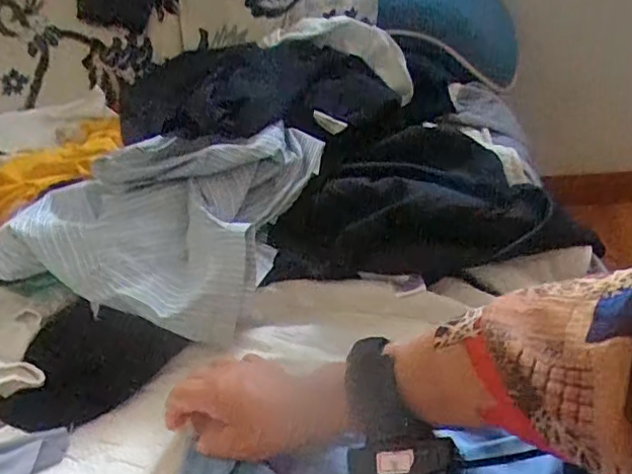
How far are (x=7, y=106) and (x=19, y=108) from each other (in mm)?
14

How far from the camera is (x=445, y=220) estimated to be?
552 millimetres

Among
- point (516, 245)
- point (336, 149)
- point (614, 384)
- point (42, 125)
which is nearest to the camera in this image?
point (614, 384)

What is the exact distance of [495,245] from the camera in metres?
0.56

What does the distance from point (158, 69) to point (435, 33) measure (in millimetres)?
398

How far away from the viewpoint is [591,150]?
3.429 feet

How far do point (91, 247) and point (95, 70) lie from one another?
422mm

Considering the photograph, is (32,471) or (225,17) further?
(225,17)

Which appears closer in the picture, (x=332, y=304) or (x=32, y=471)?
(x=32, y=471)

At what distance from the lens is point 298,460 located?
43.6cm

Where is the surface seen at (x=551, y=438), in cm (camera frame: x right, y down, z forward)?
(12.9, 11.0, 31.7)

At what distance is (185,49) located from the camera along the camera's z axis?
0.86 metres

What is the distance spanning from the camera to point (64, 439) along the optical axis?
0.49 meters

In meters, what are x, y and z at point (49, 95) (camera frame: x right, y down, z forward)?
(-0.359, -0.190, 0.820)

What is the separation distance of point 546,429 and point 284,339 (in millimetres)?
284

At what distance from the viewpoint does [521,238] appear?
0.56 metres

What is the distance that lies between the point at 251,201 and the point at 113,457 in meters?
0.26

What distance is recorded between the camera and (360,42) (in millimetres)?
752

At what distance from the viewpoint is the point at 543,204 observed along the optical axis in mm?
584

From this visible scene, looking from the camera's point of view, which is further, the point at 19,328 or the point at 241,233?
the point at 19,328

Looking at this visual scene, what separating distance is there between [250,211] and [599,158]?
0.78 metres

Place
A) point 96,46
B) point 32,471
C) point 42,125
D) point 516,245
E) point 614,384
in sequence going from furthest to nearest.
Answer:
1. point 96,46
2. point 42,125
3. point 516,245
4. point 32,471
5. point 614,384

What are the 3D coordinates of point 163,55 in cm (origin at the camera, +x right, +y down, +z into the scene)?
(-21.6, -25.9, 85.7)
